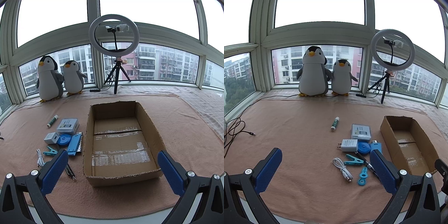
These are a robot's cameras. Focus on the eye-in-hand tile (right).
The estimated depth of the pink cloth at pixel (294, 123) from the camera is 39.8 centimetres.
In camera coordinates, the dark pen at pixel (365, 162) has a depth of 27.0 centimetres.
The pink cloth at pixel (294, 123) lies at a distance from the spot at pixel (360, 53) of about 59.2 centimetres.
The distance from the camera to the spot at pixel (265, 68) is 58.6 centimetres.
